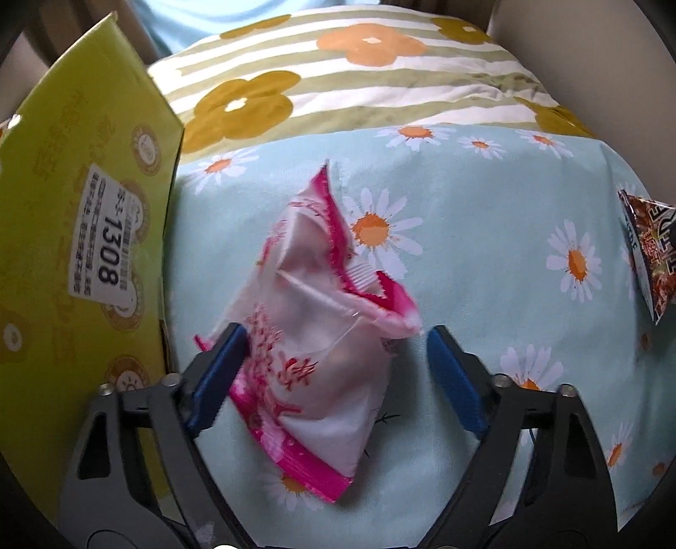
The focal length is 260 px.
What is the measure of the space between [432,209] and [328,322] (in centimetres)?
9.2

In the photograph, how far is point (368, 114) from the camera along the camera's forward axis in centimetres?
41.6

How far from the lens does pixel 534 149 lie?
0.506 feet

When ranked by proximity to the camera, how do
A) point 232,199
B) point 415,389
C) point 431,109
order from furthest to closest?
1. point 431,109
2. point 232,199
3. point 415,389

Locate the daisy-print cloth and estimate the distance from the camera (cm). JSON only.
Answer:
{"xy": [486, 262], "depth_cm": 12.5}

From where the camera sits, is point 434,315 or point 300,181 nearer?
point 434,315

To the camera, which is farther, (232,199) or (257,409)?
(232,199)

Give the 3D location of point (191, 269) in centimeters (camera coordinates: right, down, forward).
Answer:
(-8.5, 0.6, 13.4)

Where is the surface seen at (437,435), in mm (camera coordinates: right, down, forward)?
(48, 85, 97)

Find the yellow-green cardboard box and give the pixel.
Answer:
(76, 237)

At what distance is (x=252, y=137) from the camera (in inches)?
16.27

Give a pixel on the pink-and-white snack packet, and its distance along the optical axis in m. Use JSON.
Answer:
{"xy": [321, 359], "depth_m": 0.082}

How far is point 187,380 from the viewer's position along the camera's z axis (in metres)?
0.07

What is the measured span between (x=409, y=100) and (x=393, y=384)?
50.2 centimetres

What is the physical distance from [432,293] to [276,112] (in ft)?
1.52

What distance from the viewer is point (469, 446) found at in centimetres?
9.2

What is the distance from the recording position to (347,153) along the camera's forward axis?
16.1 cm

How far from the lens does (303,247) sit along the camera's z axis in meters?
0.09

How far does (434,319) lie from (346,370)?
2.22 inches

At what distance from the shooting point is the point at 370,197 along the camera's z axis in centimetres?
14.3
